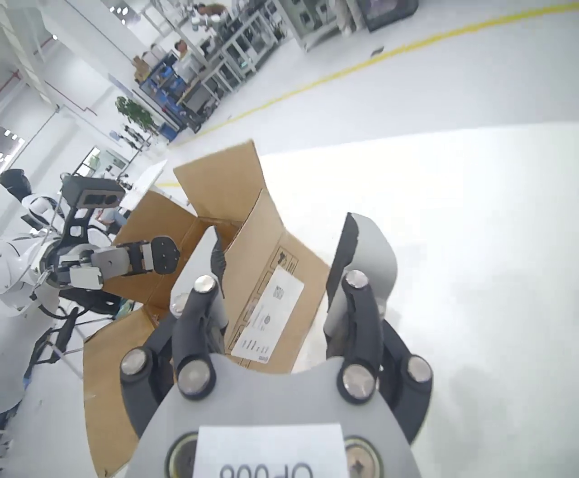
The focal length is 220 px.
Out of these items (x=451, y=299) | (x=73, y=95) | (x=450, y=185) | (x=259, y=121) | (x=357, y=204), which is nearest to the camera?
(x=451, y=299)

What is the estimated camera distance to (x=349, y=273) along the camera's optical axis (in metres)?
0.09

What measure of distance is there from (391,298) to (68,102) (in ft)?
25.72

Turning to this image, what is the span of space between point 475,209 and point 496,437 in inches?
10.96

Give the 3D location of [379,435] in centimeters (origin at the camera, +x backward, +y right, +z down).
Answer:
(-4.6, 2.2, 4.7)

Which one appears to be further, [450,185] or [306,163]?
[306,163]

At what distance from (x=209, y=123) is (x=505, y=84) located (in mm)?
4788

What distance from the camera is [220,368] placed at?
6.0 cm

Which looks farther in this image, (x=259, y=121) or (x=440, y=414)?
(x=259, y=121)

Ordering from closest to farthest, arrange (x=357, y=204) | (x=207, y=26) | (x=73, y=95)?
(x=357, y=204) < (x=207, y=26) < (x=73, y=95)

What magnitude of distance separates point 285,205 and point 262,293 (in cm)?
36.2

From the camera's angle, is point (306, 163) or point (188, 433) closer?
point (188, 433)

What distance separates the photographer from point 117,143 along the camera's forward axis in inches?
222.89

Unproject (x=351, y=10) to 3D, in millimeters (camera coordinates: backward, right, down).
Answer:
(-2298, 802, -2505)

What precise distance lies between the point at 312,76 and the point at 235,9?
9.157ft

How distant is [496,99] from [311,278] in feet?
4.88

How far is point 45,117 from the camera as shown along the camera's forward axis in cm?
498.0

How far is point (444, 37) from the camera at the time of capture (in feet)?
4.90

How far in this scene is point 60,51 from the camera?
14.359 ft

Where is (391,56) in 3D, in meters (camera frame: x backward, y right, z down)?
(-1.798, 0.963, -1.519)

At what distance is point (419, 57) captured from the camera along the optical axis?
5.142 feet

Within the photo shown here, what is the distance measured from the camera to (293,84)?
284.2 centimetres

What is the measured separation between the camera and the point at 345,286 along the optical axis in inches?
3.23
